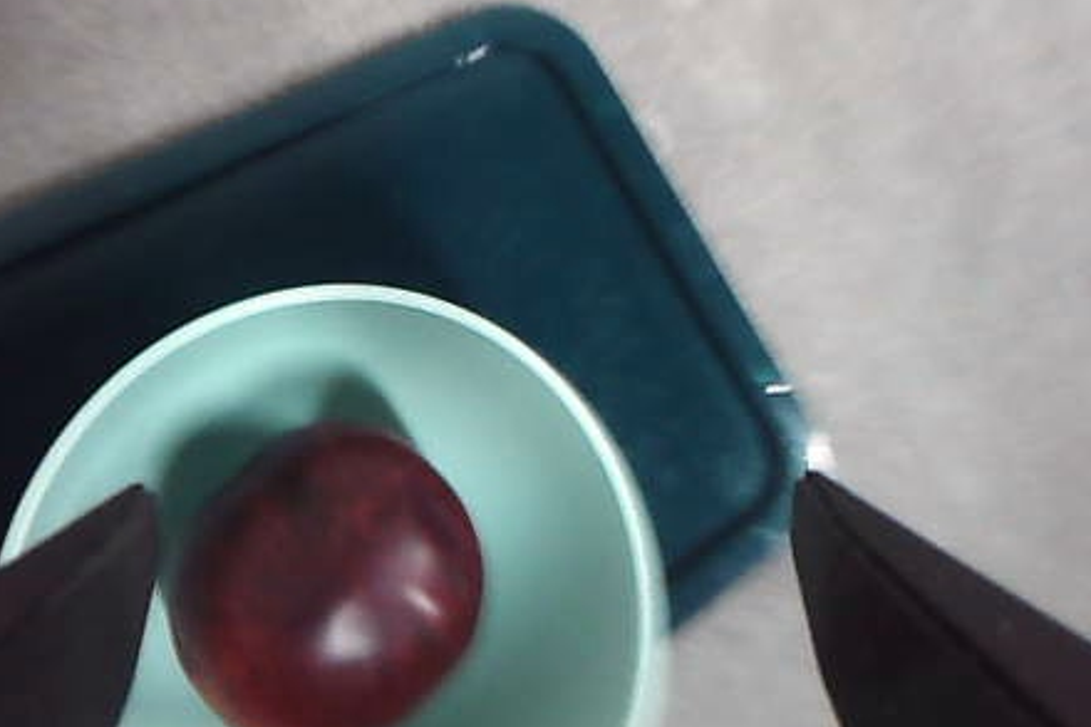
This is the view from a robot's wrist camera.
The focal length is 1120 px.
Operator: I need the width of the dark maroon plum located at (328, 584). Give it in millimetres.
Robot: 61 mm
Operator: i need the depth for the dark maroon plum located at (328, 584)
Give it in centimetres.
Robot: 21.3 cm
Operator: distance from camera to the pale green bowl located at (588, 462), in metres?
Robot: 0.230 m
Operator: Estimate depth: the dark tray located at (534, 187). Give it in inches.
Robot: 11.9 in
